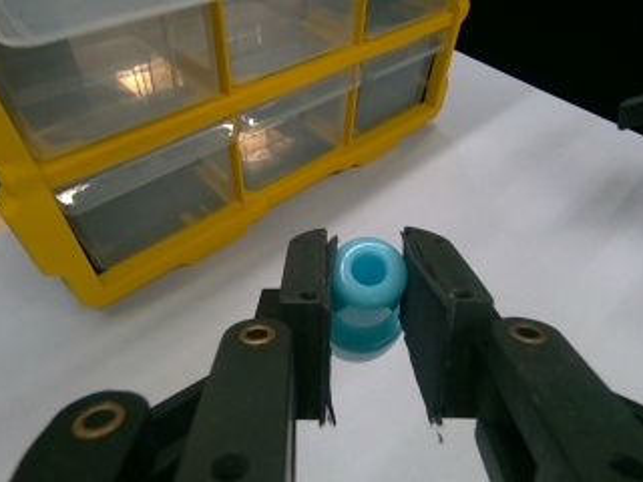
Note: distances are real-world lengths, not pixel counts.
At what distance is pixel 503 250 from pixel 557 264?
44 mm

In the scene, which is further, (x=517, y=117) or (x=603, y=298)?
(x=517, y=117)

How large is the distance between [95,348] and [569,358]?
296mm

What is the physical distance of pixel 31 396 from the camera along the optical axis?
26.4 cm

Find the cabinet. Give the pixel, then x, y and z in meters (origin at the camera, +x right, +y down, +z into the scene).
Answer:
[143, 129], at (-0.103, -0.064, 0.251)

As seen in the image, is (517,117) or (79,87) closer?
(79,87)

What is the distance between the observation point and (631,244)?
0.377 meters

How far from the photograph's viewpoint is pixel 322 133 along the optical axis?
378 mm

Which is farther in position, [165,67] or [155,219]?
[155,219]

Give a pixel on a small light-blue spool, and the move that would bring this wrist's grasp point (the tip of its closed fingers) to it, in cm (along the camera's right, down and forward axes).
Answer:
(368, 296), offset (0.0, 0.4, -2.4)

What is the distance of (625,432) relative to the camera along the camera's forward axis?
0.050 meters

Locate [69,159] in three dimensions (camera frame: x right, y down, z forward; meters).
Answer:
(-0.134, -0.043, 0.229)

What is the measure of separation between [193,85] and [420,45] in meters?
0.223

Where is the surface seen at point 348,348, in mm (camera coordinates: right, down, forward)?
(6, 24, 97)

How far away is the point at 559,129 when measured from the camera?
48.9cm

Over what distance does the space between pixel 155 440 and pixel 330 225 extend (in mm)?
317

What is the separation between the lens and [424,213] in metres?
0.389

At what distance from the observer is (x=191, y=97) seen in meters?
0.267

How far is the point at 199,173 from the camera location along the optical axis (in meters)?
0.307
